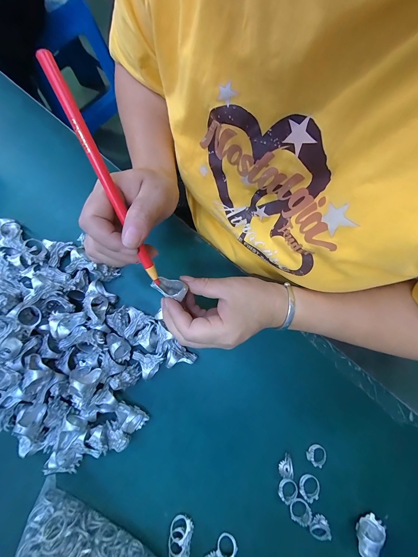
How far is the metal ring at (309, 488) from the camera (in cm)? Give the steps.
Edges: (310, 474), (310, 503)
Actual span ≈ 3.3 cm
Span in pixels = 503 - 474 = 29 px
Focal length ≈ 230 px
Distance from the camera = focal length · actual span / span in pixels = 230 · 3.3 / 29 = 26.2 cm
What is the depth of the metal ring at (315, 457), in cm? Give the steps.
Edges: (316, 443), (316, 467)
Actual span ≈ 2.8 cm
Span in pixels = 467 - 443 = 24 px
Distance from the camera = focal length · actual span / span in pixels = 230 · 2.8 / 24 = 26.8 cm
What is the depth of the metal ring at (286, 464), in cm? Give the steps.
Edges: (286, 453), (288, 478)
Actual span ≈ 3.0 cm
Span in pixels = √((288 - 286)² + (478 - 453)²) = 25 px
Distance from the camera = focal length · actual span / span in pixels = 230 · 3.0 / 25 = 27.6 cm
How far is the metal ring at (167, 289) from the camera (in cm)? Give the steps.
Edges: (152, 281), (186, 294)
Actual span ≈ 3.7 cm
Span in pixels = √((186 - 152)² + (294 - 281)²) = 36 px
Distance from the camera = focal length · actual span / span in pixels = 230 · 3.7 / 36 = 23.6 cm
